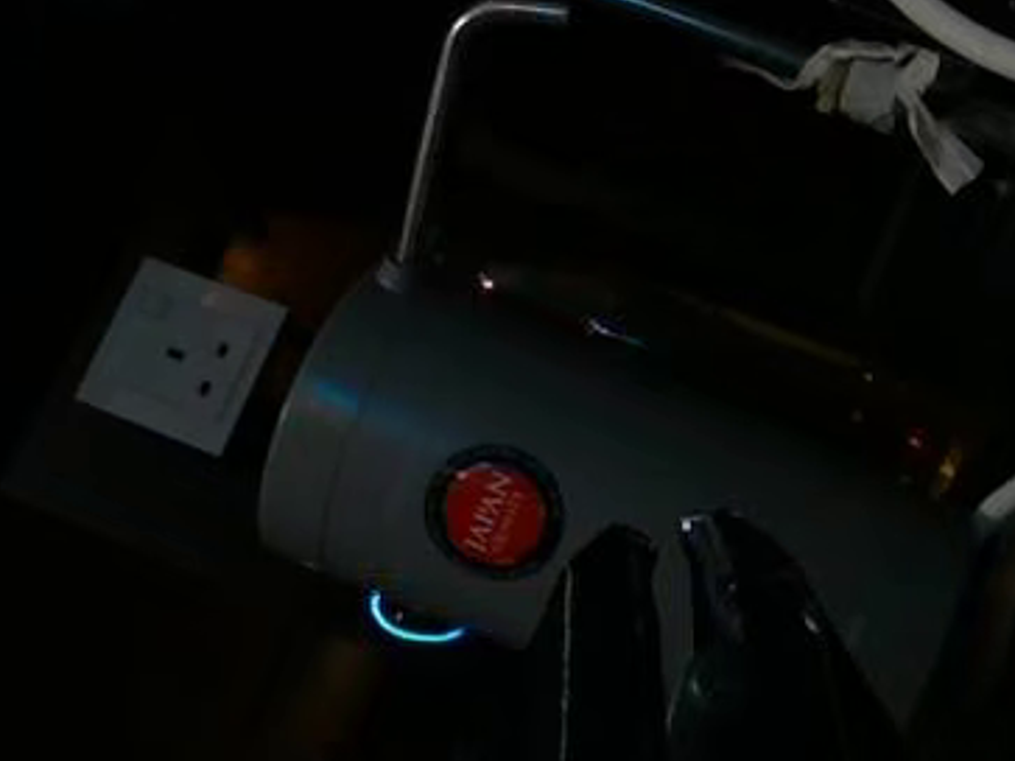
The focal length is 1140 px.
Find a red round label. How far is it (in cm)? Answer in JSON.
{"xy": [499, 510], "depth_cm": 38.6}
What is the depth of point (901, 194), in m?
0.549
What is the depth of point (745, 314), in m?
0.475
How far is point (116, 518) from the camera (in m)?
0.552
